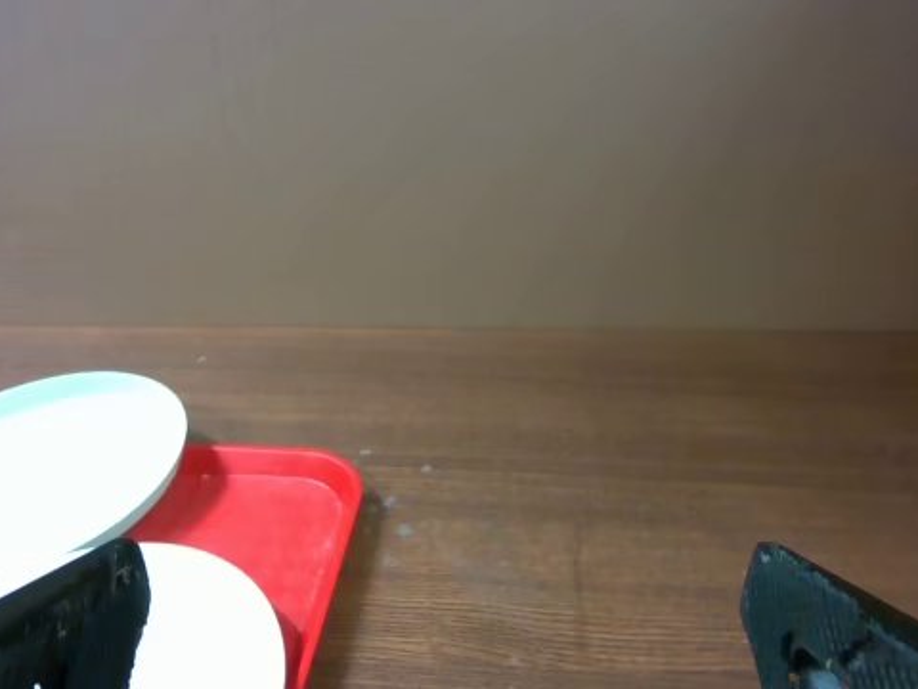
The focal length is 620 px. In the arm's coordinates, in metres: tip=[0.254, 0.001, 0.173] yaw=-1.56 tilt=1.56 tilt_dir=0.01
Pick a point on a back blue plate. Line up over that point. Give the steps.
Back blue plate: pixel (12, 475)
Going straight down, the gripper lands: below the image
Gap right in the image ≈ -0.287 m
Gap up in the image ≈ 0.254 m
Image right, in the arm's axes = (cos(yaw), sin(yaw)) = (cos(-1.56), sin(-1.56)) = (0.011, -1.000)
Image up, in the arm's axes = (-sin(yaw), cos(yaw)) = (1.000, 0.011)
Move = gap right × image right + gap up × image up = -0.287 × (0.011, -1.000) + 0.254 × (1.000, 0.011) = (0.251, 0.290) m
New position = tip + move = (0.254, 0.001) + (0.251, 0.290) = (0.505, 0.291) m
Length of the move = √(0.251² + 0.290²) = 0.384 m
Already lined up (within 0.02 m)? 0.384 ≥ 0.02, so no
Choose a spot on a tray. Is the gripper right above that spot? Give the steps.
Tray: pixel (289, 508)
Going straight down, the gripper lands: below the image
Gap right in the image ≈ -0.099 m
Gap up in the image ≈ 0.233 m
Image right, in the arm's axes = (cos(yaw), sin(yaw)) = (cos(-1.56), sin(-1.56)) = (0.011, -1.000)
Image up, in the arm's axes = (-sin(yaw), cos(yaw)) = (1.000, 0.011)
Move = gap right × image right + gap up × image up = -0.099 × (0.011, -1.000) + 0.233 × (1.000, 0.011) = (0.232, 0.102) m
New position = tip + move = (0.254, 0.001) + (0.232, 0.102) = (0.486, 0.103) m
Length of the move = √(0.232² + 0.102²) = 0.253 m
Lined up (within 0.02 m)? 0.253 ≥ 0.02, so no
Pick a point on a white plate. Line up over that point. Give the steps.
White plate: pixel (213, 622)
Going straight down, the gripper lands: below the image
Gap right in the image ≈ -0.113 m
Gap up in the image ≈ 0.137 m
Image right, in the arm's axes = (cos(yaw), sin(yaw)) = (cos(-1.56), sin(-1.56)) = (0.011, -1.000)
Image up, in the arm's axes = (-sin(yaw), cos(yaw)) = (1.000, 0.011)
Move = gap right × image right + gap up × image up = -0.113 × (0.011, -1.000) + 0.137 × (1.000, 0.011) = (0.136, 0.115) m
New position = tip + move = (0.254, 0.001) + (0.136, 0.115) = (0.390, 0.116) m
Length of the move = √(0.136² + 0.115²) = 0.178 m
Already lined up (within 0.02 m)? 0.178 ≥ 0.02, so no
